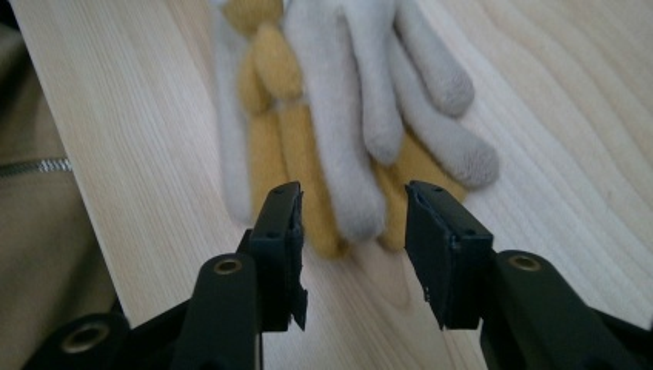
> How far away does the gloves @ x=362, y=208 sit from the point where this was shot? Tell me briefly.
Estimated at 12.7 cm.
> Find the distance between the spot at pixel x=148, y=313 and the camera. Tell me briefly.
It's roughly 15.4 cm from the lens.
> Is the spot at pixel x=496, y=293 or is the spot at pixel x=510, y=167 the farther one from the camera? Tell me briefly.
The spot at pixel x=510, y=167, I'd say.
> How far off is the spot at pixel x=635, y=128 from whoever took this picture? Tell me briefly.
About 15.2 cm from the camera.
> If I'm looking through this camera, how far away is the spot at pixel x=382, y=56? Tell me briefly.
Somewhere near 13.5 cm.
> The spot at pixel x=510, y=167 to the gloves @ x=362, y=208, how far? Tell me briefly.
Around 7.8 cm, point to point.
